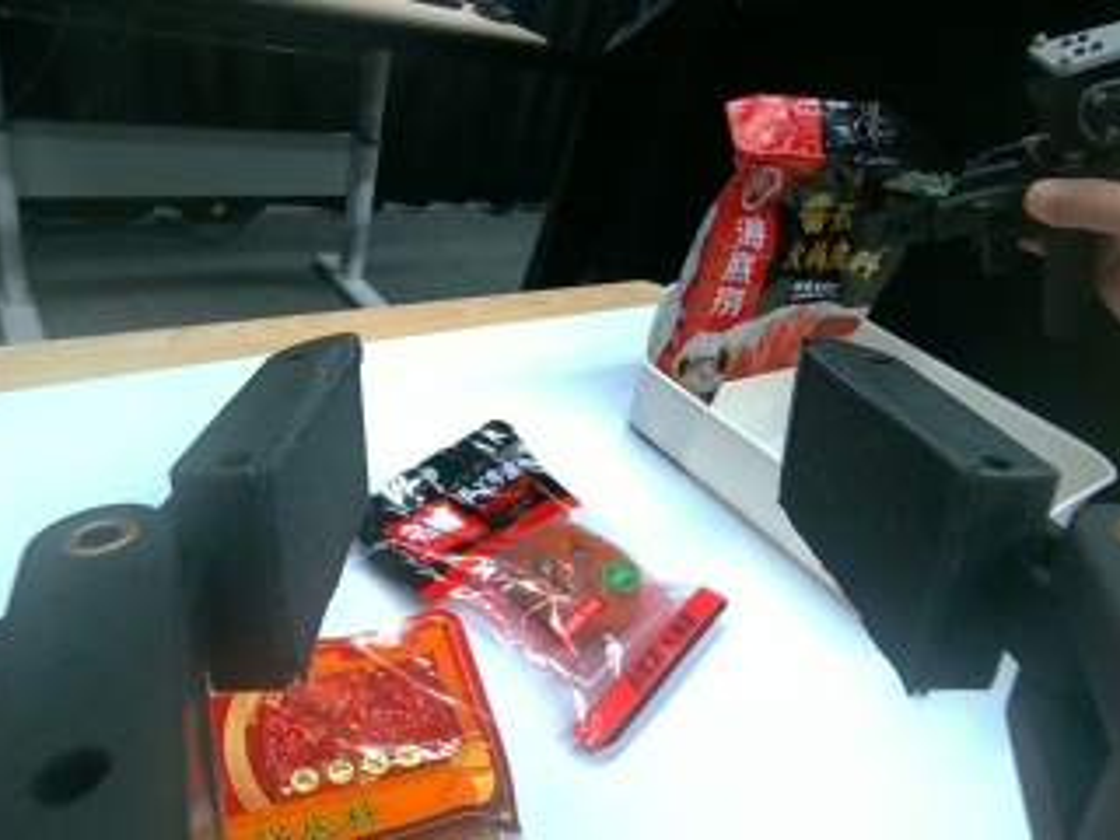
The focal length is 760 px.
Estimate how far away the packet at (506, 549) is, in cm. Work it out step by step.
Real size ~ 15.4 cm
Endpoints: (409, 469), (663, 679)
Apparent size = sqrt((663 - 409)**2 + (679 - 469)**2) = 330 px
Distance from the camera = focal length * real size / apparent size = 760 * 15.4 / 330 = 35.5 cm
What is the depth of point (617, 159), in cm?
154.2
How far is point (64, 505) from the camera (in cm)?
32.2
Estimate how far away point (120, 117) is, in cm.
184.5
